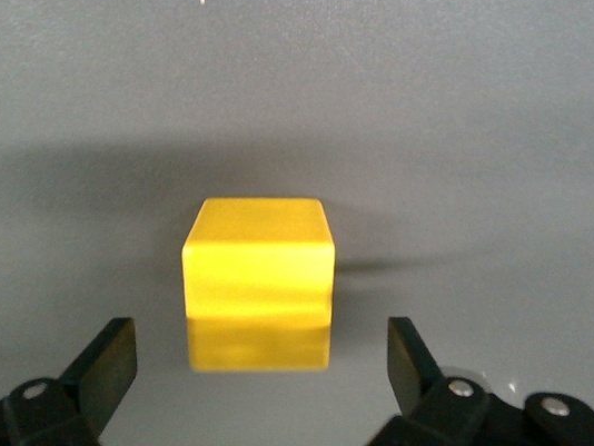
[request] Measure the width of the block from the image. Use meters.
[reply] about 0.048 meters
